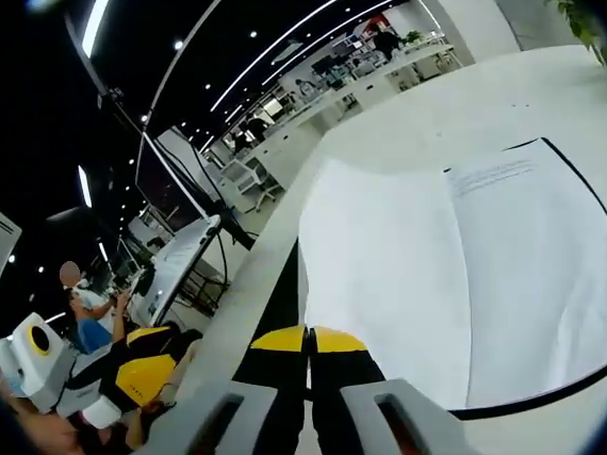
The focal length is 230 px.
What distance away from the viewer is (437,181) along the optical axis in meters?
0.274

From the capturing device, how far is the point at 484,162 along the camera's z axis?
224mm

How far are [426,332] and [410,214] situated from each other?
16.1cm

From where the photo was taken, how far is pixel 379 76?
70.81 inches

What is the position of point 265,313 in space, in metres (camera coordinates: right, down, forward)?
(-0.060, 0.137, 0.335)

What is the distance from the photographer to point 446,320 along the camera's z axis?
149 mm

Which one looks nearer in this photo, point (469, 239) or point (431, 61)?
point (469, 239)

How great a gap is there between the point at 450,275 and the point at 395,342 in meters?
0.080

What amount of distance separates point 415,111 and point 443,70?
4260 mm

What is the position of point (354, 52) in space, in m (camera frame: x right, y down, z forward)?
(1.067, -3.732, 3.643)

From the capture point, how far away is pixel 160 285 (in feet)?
1.430

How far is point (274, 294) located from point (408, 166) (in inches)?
12.85

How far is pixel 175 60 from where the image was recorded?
2043 millimetres

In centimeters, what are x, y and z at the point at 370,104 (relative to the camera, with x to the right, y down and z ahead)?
(67.1, -124.4, 197.0)

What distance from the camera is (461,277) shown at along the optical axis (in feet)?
0.538

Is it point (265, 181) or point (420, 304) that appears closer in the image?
point (420, 304)

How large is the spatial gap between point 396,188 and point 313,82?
6.073 m

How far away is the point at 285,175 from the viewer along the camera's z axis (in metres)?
2.807

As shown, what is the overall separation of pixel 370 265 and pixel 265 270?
0.240m

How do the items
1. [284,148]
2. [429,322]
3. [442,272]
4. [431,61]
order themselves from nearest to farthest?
[429,322] < [442,272] < [284,148] < [431,61]

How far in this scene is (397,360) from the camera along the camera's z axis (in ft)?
0.510

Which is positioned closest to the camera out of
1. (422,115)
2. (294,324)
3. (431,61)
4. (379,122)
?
(294,324)

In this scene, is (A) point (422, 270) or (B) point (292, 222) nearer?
(A) point (422, 270)
